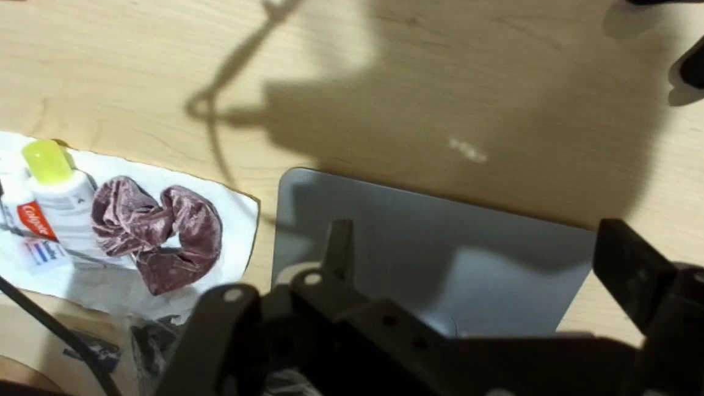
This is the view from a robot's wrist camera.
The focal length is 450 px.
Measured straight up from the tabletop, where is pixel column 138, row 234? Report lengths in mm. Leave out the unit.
27

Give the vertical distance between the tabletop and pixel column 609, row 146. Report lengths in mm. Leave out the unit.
0

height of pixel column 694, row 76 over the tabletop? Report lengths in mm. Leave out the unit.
20

